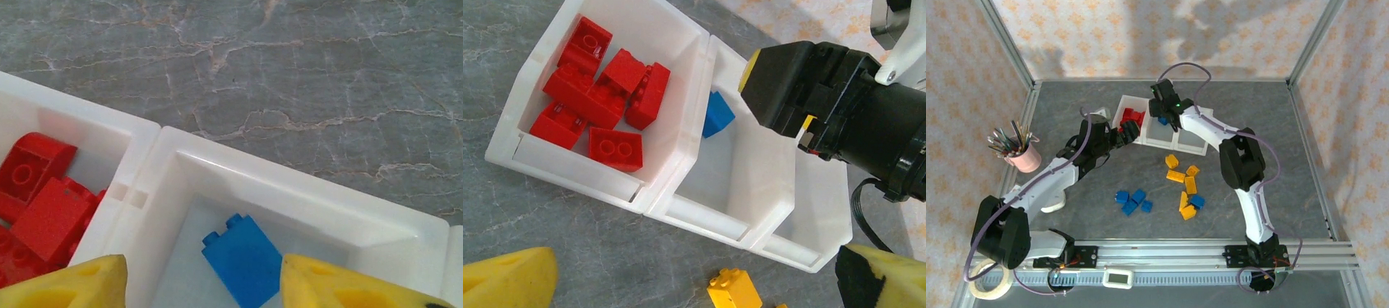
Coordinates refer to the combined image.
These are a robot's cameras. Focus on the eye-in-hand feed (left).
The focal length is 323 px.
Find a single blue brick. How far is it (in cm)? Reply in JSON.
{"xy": [243, 260], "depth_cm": 16.1}
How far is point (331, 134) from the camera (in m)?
0.22
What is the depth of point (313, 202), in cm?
13.4
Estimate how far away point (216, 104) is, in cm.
23.6
